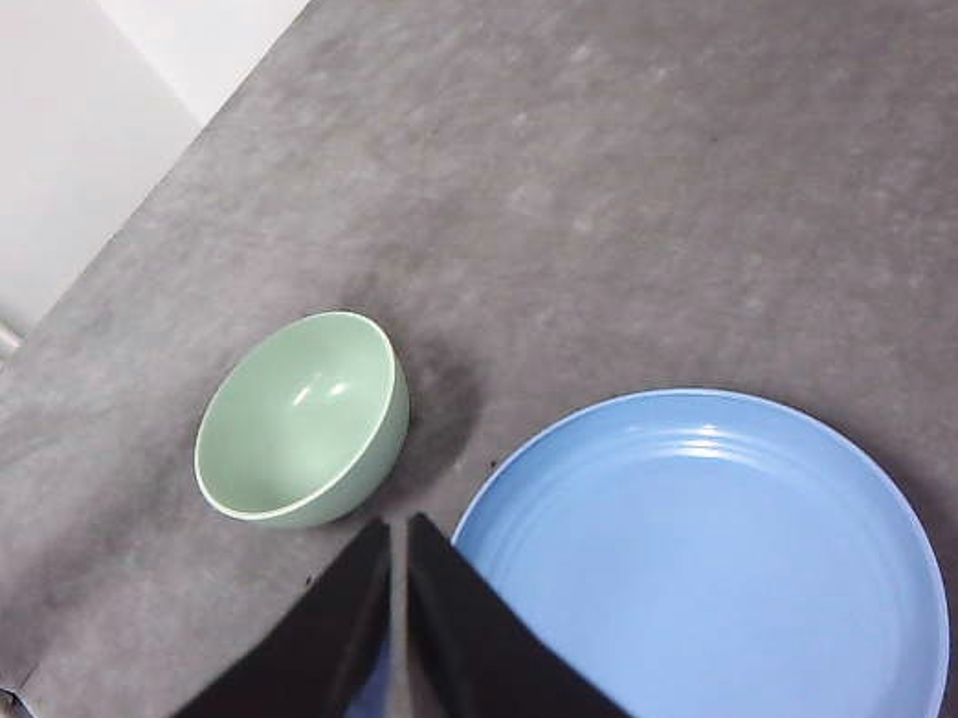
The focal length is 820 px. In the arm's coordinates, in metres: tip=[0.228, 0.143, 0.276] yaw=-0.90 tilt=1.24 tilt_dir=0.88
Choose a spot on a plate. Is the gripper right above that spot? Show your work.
Plate: at (711, 586)
Spot straight below the gripper: below the image
Error right in the image ≈ 0.006 m
Error up in the image ≈ 0.111 m
Image right, in the arm's axes = (cos(yaw), sin(yaw)) = (cos(-0.90), sin(-0.90)) = (0.622, -0.783)
Image up, in the arm's axes = (-sin(yaw), cos(yaw)) = (0.783, 0.622)
Move = error right × image right + error up × image up = 0.006 × (0.622, -0.783) + 0.111 × (0.783, 0.622) = (0.091, 0.064) m
Goal = tip + move = (0.228, 0.143) + (0.091, 0.064) = (0.319, 0.207) m
Distance to move = √(0.091² + 0.064²) = 0.111 m
Lined up (within 0.02 m)? 0.111 ≥ 0.02, so no
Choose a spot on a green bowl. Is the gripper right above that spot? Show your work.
Green bowl: at (301, 417)
Spot straight below the gripper: below the image
Error right in the image ≈ -0.207 m
Error up in the image ≈ 0.287 m
Image right, in the arm's axes = (cos(yaw), sin(yaw)) = (cos(-0.90), sin(-0.90)) = (0.622, -0.783)
Image up, in the arm's axes = (-sin(yaw), cos(yaw)) = (0.783, 0.622)
Move = error right × image right + error up × image up = -0.207 × (0.622, -0.783) + 0.287 × (0.783, 0.622) = (0.096, 0.341) m
Goal = tip + move = (0.228, 0.143) + (0.096, 0.341) = (0.324, 0.484) m
Distance to move = √(0.096² + 0.341²) = 0.354 m
Lined up (within 0.02 m)? 0.354 ≥ 0.02, so no
